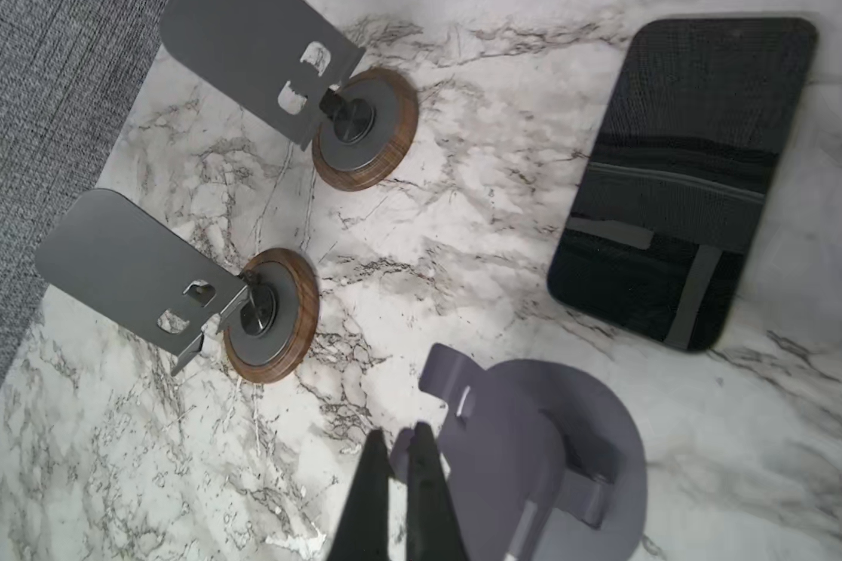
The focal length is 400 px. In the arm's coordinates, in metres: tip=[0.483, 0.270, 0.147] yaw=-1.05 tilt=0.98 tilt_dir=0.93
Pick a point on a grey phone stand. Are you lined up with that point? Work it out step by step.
Grey phone stand: at (241, 31)
Going straight down, the gripper lands at: (513, 426)
Error right in the image ≈ -0.098 m
Error up in the image ≈ 0.193 m
Image right, in the arm's axes = (cos(yaw), sin(yaw)) = (cos(-1.05), sin(-1.05)) = (0.498, -0.867)
Image up, in the arm's axes = (-sin(yaw), cos(yaw)) = (0.867, 0.498)
Move = error right × image right + error up × image up = -0.098 × (0.498, -0.867) + 0.193 × (0.867, 0.498) = (0.119, 0.181) m
Goal = tip + move = (0.483, 0.270) + (0.119, 0.181) = (0.602, 0.451) m
Distance to move = √(0.119² + 0.181²) = 0.217 m
Lined up (within 0.02 m)? 0.217 ≥ 0.02, so no
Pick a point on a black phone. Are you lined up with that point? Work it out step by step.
Black phone: at (683, 158)
Going straight down, the gripper lands at: (513, 426)
Error right in the image ≈ 0.095 m
Error up in the image ≈ 0.108 m
Image right, in the arm's axes = (cos(yaw), sin(yaw)) = (cos(-1.05), sin(-1.05)) = (0.498, -0.867)
Image up, in the arm's axes = (-sin(yaw), cos(yaw)) = (0.867, 0.498)
Move = error right × image right + error up × image up = 0.095 × (0.498, -0.867) + 0.108 × (0.867, 0.498) = (0.141, -0.029) m
Goal = tip + move = (0.483, 0.270) + (0.141, -0.029) = (0.624, 0.241) m
Distance to move = √(0.141² + (-0.029)²) = 0.144 m
Lined up (within 0.02 m)? 0.144 ≥ 0.02, so no
